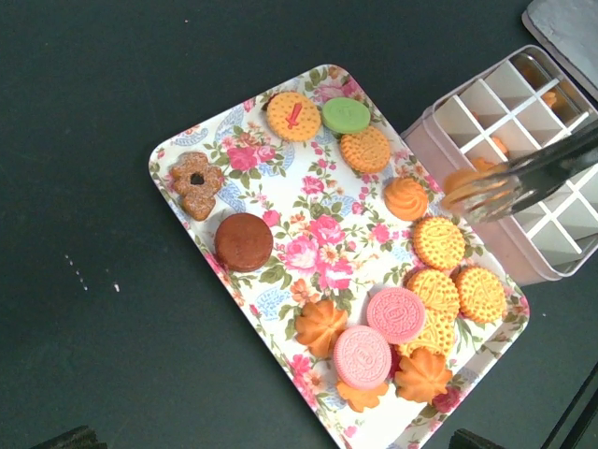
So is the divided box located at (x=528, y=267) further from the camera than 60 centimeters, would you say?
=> no
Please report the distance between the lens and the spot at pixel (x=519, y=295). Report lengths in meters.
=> about 0.367 meters
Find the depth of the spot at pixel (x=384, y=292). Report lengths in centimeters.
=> about 32.9 centimeters
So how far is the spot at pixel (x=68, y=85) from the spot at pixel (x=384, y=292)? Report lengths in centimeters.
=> about 30.3 centimeters
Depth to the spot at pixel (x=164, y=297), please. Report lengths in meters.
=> about 0.288 meters
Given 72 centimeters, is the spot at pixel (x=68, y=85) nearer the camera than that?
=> yes
